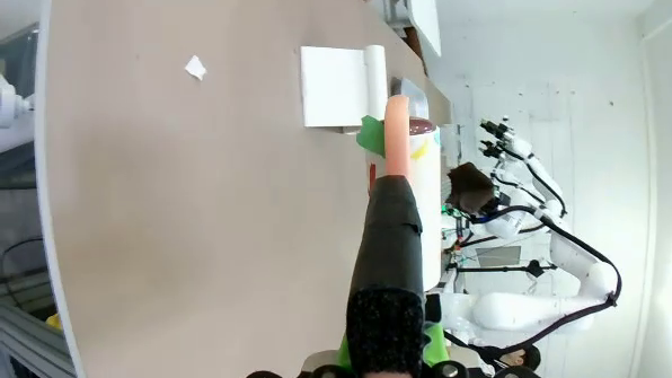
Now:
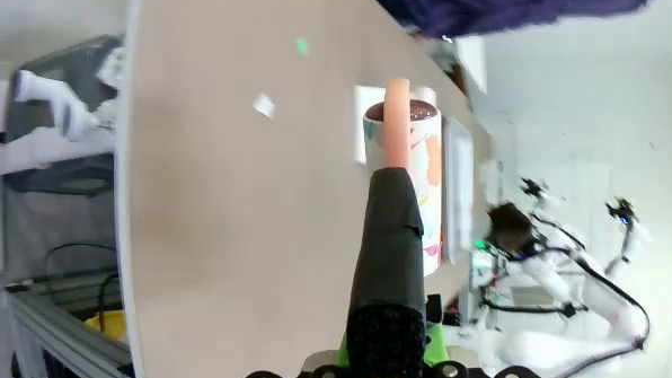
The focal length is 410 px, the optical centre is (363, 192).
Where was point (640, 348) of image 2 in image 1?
[613, 304]
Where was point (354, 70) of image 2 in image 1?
[297, 31]
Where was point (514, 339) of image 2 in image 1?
[483, 300]
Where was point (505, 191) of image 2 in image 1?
[464, 153]
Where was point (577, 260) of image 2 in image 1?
[542, 218]
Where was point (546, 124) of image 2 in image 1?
[502, 84]
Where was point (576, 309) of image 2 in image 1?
[544, 268]
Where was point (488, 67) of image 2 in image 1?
[442, 30]
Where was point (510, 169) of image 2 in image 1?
[468, 132]
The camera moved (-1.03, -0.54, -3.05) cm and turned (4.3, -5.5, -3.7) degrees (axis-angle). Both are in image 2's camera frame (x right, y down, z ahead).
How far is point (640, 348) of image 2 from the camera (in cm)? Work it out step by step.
Match in image 1: (613, 304)
Lens distortion: too large to triangulate
Depth ≈ 89.5 cm
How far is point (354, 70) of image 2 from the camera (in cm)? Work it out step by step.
Match in image 1: (297, 31)
Lens distortion: too large to triangulate
Depth ≈ 53.4 cm
